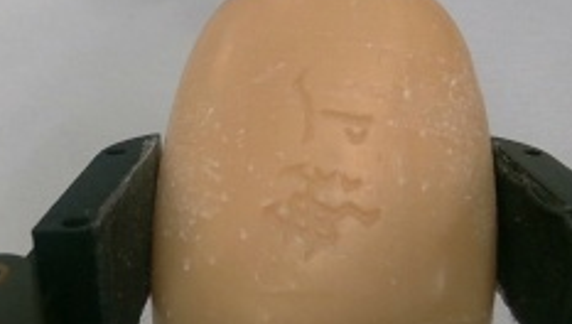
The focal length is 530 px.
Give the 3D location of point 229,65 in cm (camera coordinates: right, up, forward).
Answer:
(-1.0, 1.7, 9.6)

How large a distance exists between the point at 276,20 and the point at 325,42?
11 mm

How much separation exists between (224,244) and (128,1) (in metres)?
0.157

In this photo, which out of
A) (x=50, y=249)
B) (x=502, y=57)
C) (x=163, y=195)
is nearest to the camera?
(x=50, y=249)

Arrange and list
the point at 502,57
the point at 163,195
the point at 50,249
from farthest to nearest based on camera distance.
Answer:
the point at 502,57 > the point at 163,195 > the point at 50,249

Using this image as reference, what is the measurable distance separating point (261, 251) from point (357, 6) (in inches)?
1.91

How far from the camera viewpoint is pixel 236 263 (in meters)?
0.081

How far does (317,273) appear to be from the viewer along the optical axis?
0.078 m

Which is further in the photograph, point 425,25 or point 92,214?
point 425,25

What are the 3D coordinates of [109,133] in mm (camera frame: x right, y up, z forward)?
(-64, 10, 194)

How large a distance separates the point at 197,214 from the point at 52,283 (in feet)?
0.079

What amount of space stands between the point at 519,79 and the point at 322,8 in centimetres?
13.0

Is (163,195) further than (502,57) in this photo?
No

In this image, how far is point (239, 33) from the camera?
0.324 feet

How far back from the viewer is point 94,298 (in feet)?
0.242

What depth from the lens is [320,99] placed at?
88 mm

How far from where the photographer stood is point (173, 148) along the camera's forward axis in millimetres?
96

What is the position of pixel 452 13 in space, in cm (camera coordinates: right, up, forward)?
(6.4, 5.7, 20.7)

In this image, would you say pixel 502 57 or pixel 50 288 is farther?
pixel 502 57

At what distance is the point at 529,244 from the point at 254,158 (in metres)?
0.047

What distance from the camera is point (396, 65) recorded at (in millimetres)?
92

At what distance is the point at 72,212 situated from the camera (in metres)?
0.076

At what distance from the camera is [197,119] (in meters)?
0.094
